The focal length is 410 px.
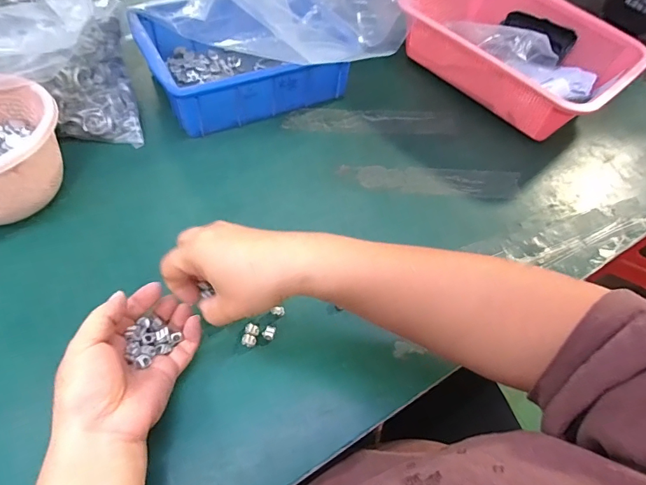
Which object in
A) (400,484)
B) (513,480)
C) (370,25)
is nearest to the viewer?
(513,480)

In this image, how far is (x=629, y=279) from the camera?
124.0 centimetres

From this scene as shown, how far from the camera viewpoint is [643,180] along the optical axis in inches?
21.21

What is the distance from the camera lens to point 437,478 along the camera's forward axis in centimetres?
22.8

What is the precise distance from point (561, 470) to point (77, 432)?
0.273 m

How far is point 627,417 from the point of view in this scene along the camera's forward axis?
212 mm

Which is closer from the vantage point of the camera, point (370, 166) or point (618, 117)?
point (370, 166)

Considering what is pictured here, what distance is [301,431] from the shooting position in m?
0.327

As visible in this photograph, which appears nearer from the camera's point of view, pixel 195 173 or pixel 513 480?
pixel 513 480

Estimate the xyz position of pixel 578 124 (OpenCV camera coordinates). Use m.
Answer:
(0.359, -0.165, 0.587)

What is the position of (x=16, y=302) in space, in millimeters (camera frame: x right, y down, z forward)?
(-271, 53, 361)

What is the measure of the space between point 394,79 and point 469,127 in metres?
0.147

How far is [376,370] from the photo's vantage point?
0.365 metres

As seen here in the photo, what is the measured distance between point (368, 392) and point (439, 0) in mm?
564

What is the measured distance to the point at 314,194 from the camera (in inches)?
18.32

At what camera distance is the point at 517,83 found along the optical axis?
1.666 feet

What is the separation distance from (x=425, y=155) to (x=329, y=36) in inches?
7.34

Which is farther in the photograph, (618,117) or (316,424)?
(618,117)

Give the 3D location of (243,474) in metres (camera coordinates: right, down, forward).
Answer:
(-0.060, 0.175, 0.306)

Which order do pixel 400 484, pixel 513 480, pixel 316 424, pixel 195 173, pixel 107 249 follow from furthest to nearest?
pixel 195 173 > pixel 107 249 > pixel 316 424 > pixel 400 484 > pixel 513 480

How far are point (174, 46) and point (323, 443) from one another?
1.732ft

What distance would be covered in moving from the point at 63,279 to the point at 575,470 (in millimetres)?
414

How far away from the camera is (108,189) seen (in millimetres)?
449
